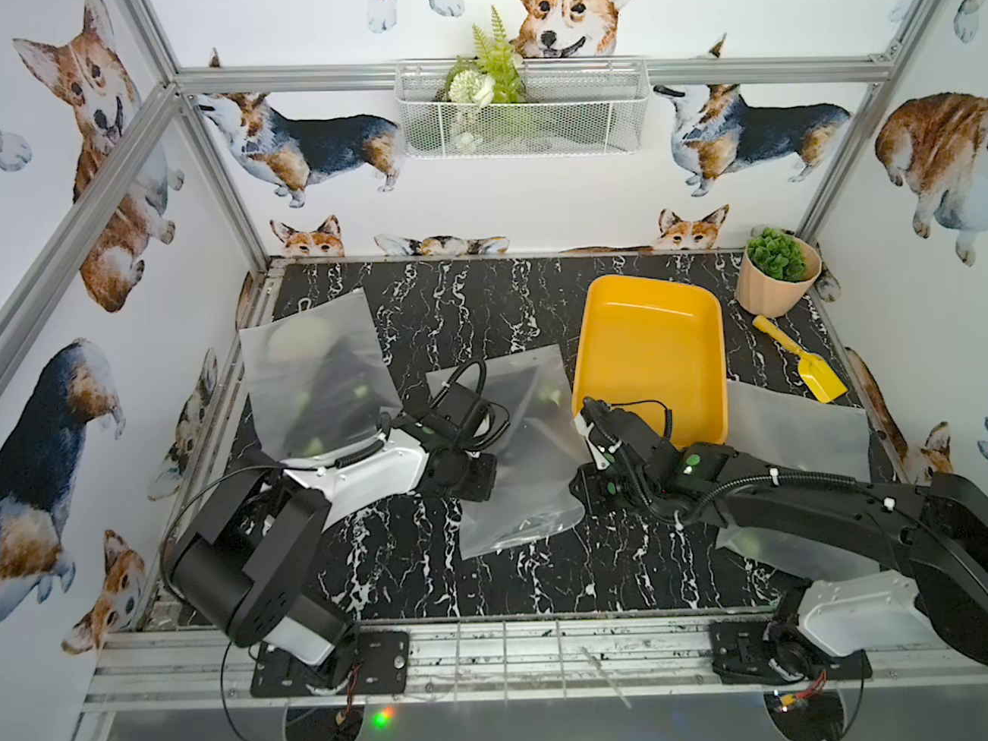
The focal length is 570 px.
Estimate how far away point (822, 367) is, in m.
1.03
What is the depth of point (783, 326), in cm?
111.6
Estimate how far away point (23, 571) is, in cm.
64.1
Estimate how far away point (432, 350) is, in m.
1.09
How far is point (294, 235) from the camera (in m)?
1.23
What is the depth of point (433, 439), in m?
0.67
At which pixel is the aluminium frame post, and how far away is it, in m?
(165, 108), 0.920 m
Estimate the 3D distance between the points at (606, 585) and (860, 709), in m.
0.33
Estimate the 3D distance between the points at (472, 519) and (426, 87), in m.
0.69
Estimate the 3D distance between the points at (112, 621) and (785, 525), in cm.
88.3
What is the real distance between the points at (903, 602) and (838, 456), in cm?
46.7
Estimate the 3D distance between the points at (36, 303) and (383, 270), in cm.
66.3
